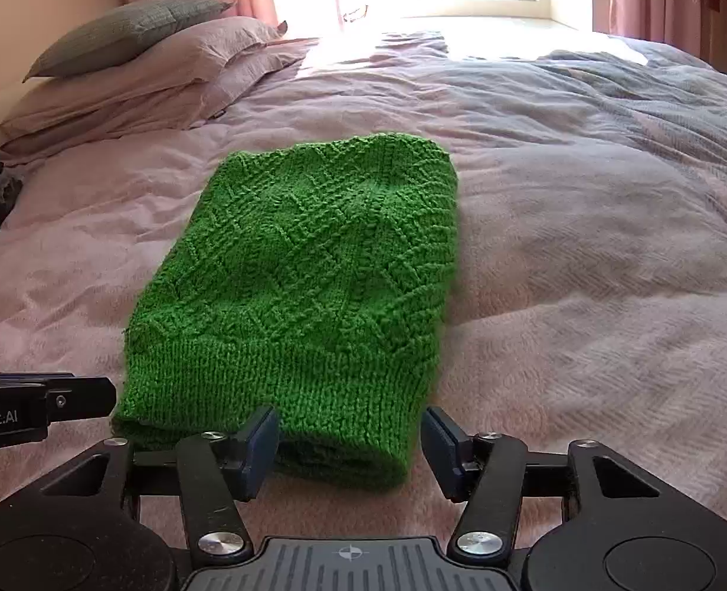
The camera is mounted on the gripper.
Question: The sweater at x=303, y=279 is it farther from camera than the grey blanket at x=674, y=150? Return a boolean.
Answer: False

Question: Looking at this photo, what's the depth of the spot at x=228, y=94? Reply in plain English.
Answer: The camera depth at the spot at x=228, y=94 is 31.4 inches.

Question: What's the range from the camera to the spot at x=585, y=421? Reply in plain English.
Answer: From the viewpoint of this photo, the spot at x=585, y=421 is 7.7 inches away.

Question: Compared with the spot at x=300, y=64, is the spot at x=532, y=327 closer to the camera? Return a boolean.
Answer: True

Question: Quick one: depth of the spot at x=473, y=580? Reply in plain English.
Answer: The distance between the lens and the spot at x=473, y=580 is 1.9 inches.

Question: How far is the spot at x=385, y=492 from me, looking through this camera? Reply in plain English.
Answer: From the lens, the spot at x=385, y=492 is about 7.3 inches away.

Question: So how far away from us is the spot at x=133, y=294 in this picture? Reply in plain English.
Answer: The spot at x=133, y=294 is at a depth of 12.6 inches.

